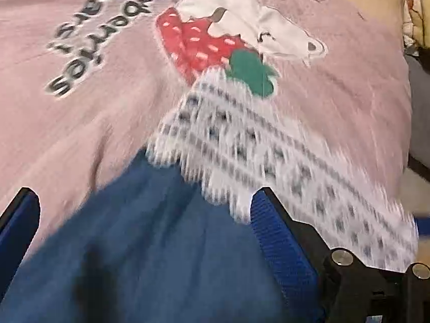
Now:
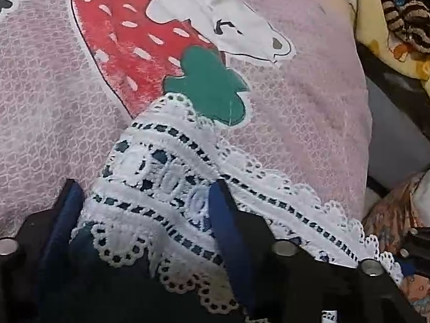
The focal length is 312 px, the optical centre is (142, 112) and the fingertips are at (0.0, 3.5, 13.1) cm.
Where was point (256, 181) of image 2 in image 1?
[277, 124]
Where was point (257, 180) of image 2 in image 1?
[278, 124]
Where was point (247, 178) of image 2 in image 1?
[271, 120]
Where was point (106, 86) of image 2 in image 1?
[178, 75]
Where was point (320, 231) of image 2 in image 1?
[325, 168]
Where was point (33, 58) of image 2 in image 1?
[132, 60]
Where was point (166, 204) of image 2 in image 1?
[202, 130]
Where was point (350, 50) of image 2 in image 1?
[388, 49]
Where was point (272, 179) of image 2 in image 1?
[290, 125]
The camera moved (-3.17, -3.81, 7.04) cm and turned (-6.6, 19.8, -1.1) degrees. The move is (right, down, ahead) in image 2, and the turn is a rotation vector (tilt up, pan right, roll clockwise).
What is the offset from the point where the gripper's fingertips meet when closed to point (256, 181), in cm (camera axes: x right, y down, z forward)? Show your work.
Same point in image 1: (277, 124)
Lens distortion: noticeable, but triangulation still works here
Without the rotation = (277, 124) rotated by (6.6, -19.8, 1.1) degrees = (162, 90)
Shift in x = 162 - 256 = -94 px
Pixels from centre = 162 - 142 = 20 px
Depth = (focal length · move right - pixels from centre · move ahead) / shift = (312 · (-3.17) - 20 · 7.04) / (-94) = (-989.04 - 140.8) / (-94) = -1129.84 / (-94) = 12.0 cm
Right of the camera ≈ 4.7 cm
Down from the camera ≈ 2.8 cm
From the fingertips = (right, down, depth) - fingertips = (4.7, 2.8, 12.0) - (0.0, 3.5, 13.1) = (4.7, -0.7, -1.1) cm
Is that point where the fingertips would close? maybe
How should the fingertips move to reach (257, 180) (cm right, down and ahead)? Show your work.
Same point in image 1: (278, 124)
Lens distortion: noticeable, but triangulation still works here
Without the rotation = (278, 124) rotated by (6.6, -19.8, 1.1) degrees = (163, 90)
Shift in x = 163 - 257 = -94 px
Pixels from centre = 163 - 142 = 21 px
Depth = (focal length · move right - pixels from centre · move ahead) / shift = (312 · (-3.17) - 21 · 7.04) / (-94) = (-989.04 - 147.84) / (-94) = -1136.88 / (-94) = 12.1 cm
Right of the camera ≈ 4.8 cm
Down from the camera ≈ 2.8 cm
From the fingertips = (right, down, depth) - fingertips = (4.8, 2.8, 12.1) - (0.0, 3.5, 13.1) = (4.8, -0.7, -1.0) cm
Is that point where the fingertips would close? maybe
